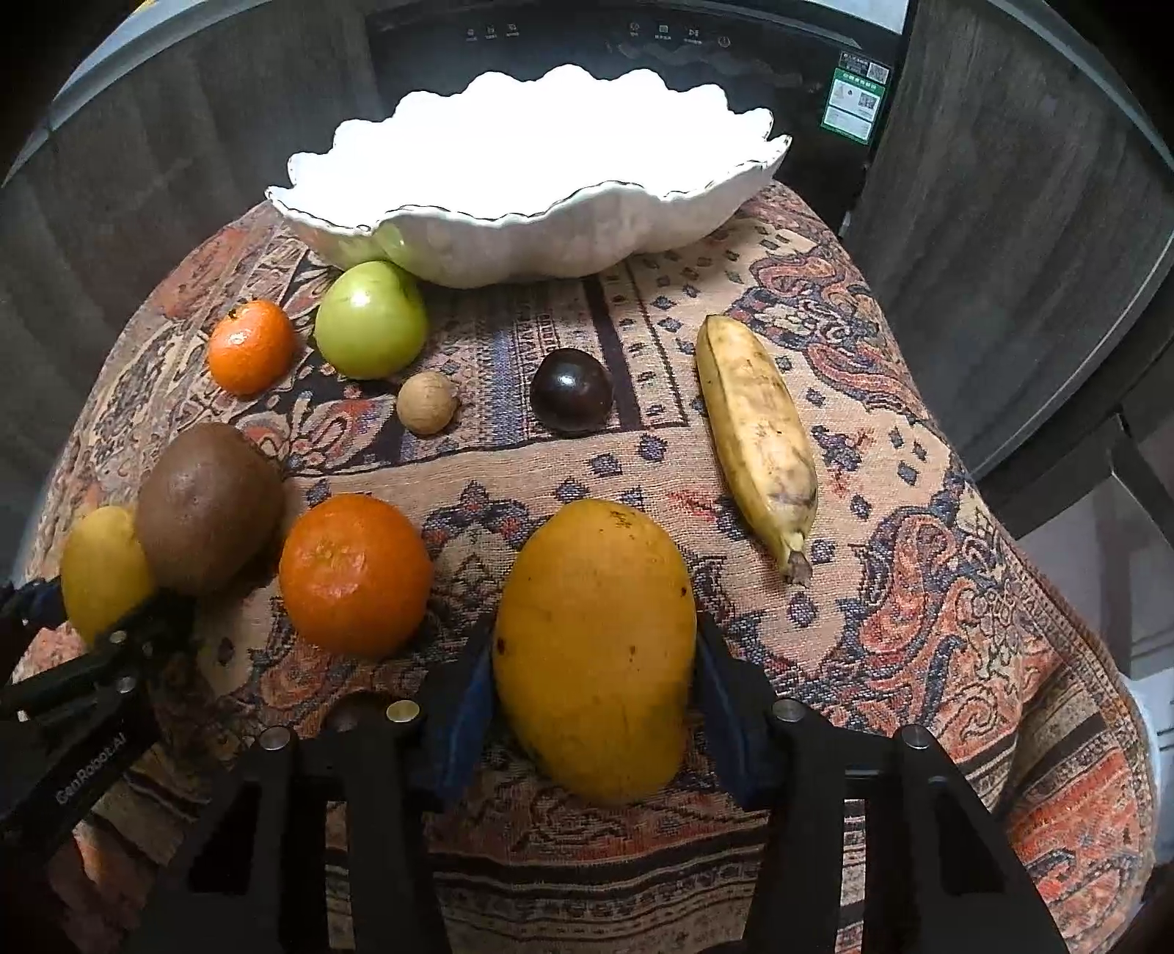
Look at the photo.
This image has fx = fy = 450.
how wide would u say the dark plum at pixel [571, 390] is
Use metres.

0.028 m

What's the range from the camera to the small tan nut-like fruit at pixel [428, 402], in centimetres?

14.6 cm

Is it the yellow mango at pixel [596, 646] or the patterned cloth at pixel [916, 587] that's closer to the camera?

The yellow mango

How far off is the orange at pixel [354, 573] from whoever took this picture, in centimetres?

10.0 cm

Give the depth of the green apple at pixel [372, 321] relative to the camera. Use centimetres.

14.1 cm

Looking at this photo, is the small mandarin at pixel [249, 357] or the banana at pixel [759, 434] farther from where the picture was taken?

The small mandarin

